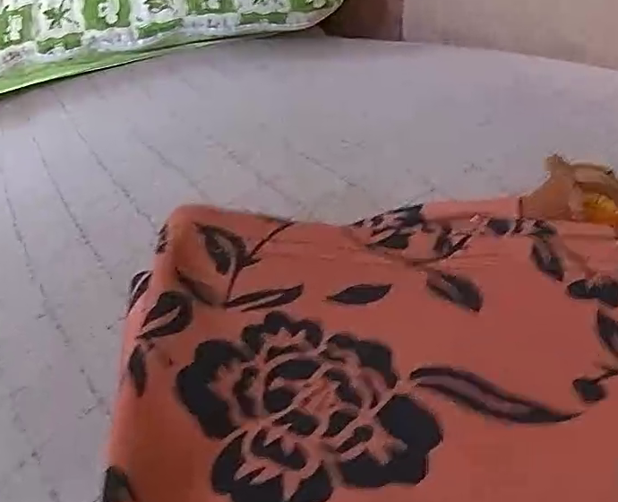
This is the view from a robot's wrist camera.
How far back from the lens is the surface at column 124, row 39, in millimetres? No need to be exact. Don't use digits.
four hundred seventy-eight millimetres

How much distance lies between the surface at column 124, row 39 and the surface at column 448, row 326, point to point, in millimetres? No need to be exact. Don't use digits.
four hundred forty millimetres

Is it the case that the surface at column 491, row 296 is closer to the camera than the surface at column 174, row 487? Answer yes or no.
no

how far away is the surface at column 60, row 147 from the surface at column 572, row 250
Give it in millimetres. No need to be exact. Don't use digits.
three hundred sixty-three millimetres

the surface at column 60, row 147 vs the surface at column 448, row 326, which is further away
the surface at column 60, row 147

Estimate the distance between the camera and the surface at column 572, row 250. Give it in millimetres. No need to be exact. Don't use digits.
two hundred twenty-one millimetres

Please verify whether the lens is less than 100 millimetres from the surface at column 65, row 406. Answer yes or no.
no

